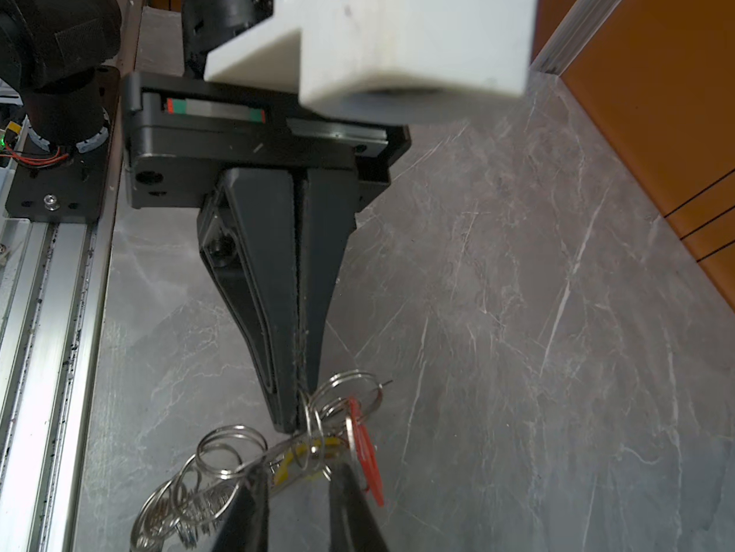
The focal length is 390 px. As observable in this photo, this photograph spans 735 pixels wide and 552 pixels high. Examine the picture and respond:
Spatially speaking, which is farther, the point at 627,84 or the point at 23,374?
the point at 627,84

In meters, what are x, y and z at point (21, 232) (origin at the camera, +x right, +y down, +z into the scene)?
(-0.282, -0.033, 0.276)

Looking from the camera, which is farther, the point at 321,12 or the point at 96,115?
the point at 96,115

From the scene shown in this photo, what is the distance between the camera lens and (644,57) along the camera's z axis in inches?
26.87

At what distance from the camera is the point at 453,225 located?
1.531ft

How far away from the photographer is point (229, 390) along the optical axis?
11.21 inches

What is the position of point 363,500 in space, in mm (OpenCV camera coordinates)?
(-2, 42, 81)

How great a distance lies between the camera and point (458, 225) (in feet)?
1.542

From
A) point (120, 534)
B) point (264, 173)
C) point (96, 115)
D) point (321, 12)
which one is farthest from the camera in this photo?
point (96, 115)

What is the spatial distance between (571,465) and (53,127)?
0.514 metres

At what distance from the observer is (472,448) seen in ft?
1.120

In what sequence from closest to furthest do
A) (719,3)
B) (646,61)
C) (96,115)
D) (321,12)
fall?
(321,12) < (96,115) < (719,3) < (646,61)

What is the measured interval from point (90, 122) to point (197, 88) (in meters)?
0.294

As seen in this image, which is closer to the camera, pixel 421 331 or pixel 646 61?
pixel 421 331

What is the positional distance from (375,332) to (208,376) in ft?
0.481

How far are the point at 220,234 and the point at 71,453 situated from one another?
206 mm

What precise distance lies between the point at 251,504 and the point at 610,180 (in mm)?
692

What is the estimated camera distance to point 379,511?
0.945 feet

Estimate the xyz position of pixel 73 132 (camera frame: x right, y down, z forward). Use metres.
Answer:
(-0.261, -0.119, 0.305)

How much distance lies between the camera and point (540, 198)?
553mm

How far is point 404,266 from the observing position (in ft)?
1.343

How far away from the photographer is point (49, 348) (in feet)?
0.816

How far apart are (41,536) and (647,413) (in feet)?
1.641
